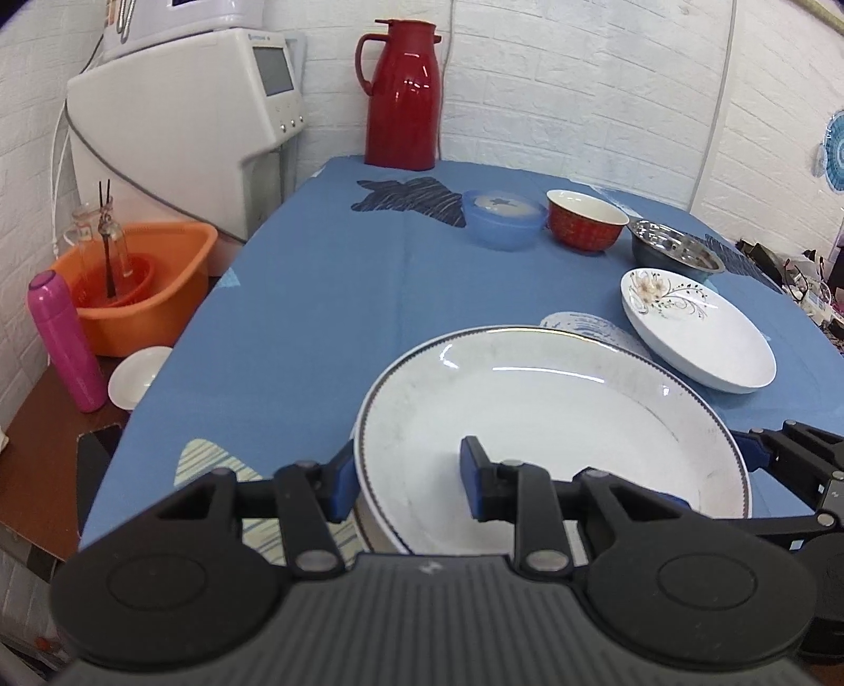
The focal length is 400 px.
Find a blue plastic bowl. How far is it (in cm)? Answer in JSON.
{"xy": [502, 220], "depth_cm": 38.7}
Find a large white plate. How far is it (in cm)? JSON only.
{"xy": [560, 401], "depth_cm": 19.2}
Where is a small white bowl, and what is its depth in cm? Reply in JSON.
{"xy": [136, 372], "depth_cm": 39.9}
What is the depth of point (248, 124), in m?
0.48
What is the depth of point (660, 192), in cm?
80.8
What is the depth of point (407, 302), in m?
0.32
